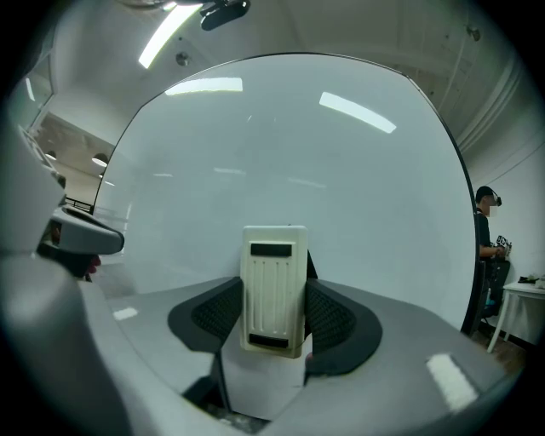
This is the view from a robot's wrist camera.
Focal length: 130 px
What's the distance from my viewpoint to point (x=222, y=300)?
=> approx. 2.7in
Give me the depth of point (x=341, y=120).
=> approx. 6.2in
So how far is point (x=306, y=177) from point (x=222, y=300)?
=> approx. 5.6in
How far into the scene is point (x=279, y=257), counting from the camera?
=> approx. 3.6in
